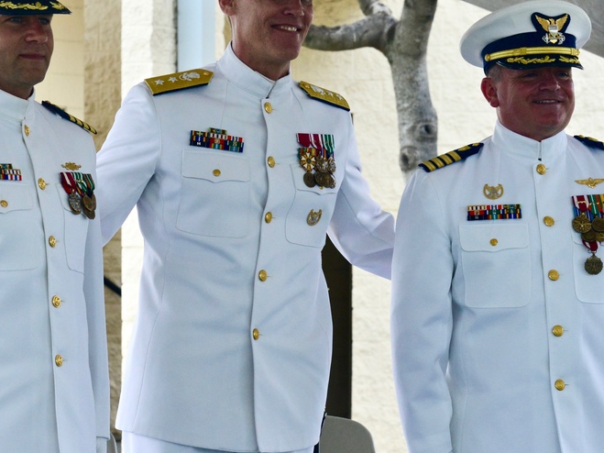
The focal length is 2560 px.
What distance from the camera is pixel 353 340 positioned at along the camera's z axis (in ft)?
51.1

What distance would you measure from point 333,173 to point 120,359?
10138mm

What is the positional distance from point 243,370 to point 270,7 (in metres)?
0.90

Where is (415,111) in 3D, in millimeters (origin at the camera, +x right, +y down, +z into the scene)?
(479, -485, 10811)

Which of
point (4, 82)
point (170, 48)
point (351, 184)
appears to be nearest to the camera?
point (4, 82)

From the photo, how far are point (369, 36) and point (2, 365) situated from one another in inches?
234

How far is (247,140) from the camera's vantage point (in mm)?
6574

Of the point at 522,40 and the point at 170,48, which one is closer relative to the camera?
the point at 522,40

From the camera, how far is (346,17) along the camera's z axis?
51.5ft

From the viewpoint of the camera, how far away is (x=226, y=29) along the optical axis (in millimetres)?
15532

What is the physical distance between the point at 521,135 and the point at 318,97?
2.23ft

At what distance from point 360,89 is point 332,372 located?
2.38m

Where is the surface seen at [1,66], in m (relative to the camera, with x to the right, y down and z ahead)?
(-0.66, -0.35, 5.59)

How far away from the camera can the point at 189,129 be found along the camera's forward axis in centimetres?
651

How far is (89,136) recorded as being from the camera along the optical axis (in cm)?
620

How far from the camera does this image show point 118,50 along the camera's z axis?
17882mm

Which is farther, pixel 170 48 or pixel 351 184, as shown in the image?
pixel 170 48

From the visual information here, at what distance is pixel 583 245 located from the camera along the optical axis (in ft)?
20.9

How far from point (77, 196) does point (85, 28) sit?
40.0ft

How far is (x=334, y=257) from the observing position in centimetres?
1733

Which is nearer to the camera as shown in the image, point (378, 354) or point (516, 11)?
point (516, 11)

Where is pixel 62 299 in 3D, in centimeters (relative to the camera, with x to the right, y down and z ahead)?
(-53, 16, 562)

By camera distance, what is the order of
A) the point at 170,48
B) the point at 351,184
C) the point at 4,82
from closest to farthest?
the point at 4,82
the point at 351,184
the point at 170,48
